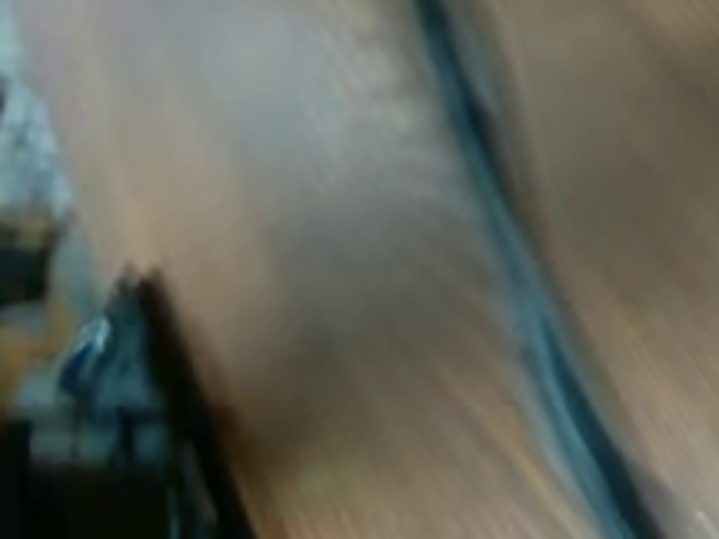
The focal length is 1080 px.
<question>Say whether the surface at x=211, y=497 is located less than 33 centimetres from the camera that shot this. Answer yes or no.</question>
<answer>No</answer>
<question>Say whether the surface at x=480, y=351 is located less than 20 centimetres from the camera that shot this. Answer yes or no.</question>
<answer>No</answer>
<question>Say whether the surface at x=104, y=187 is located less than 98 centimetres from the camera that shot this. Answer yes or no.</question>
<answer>Yes</answer>
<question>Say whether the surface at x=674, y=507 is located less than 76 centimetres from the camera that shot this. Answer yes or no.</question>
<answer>Yes</answer>
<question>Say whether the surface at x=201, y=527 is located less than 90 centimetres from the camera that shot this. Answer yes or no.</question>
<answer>Yes</answer>
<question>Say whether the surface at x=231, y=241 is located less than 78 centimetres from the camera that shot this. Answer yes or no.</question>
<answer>Yes</answer>
